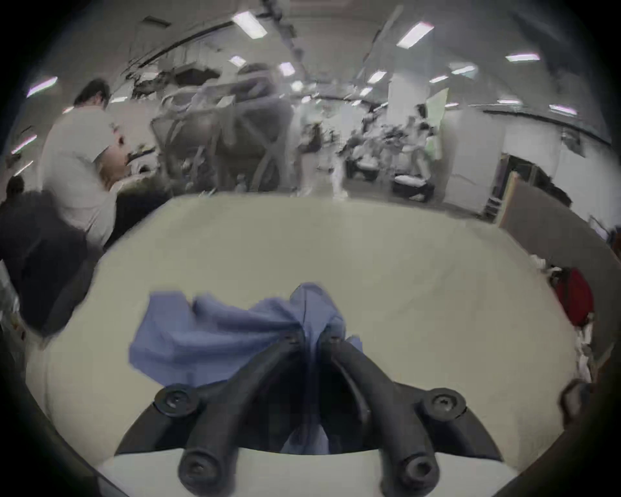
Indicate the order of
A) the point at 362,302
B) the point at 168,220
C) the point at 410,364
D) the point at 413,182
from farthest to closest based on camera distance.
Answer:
the point at 413,182, the point at 168,220, the point at 362,302, the point at 410,364

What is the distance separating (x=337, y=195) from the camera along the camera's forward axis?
8.314 feet

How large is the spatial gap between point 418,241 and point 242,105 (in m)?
0.794

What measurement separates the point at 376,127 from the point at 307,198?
2.986 meters

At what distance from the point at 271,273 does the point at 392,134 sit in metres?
3.013

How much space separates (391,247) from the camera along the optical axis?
488mm

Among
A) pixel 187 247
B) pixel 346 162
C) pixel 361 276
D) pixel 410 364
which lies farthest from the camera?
pixel 346 162

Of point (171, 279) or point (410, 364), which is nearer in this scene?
point (410, 364)

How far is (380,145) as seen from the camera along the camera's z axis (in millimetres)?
3041

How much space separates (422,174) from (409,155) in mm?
383

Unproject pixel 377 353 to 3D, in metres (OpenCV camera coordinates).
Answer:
(0.101, 0.159, 0.241)

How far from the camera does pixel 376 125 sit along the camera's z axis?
2.687 m

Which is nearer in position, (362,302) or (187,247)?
(362,302)

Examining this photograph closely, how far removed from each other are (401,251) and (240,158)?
32.17 inches

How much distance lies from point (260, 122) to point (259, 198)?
0.331m

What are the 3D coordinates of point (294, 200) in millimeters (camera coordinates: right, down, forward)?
(-69, -200, 745)

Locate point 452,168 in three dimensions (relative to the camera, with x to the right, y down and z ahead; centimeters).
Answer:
(221.2, -126.0, 216.3)

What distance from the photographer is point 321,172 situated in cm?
368.9

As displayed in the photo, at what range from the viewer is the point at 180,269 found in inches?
14.51

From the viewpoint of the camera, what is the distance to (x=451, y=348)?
0.229 metres

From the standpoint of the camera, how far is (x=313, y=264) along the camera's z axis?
413mm

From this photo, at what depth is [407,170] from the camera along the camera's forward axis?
280.6 centimetres

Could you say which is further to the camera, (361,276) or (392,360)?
(361,276)
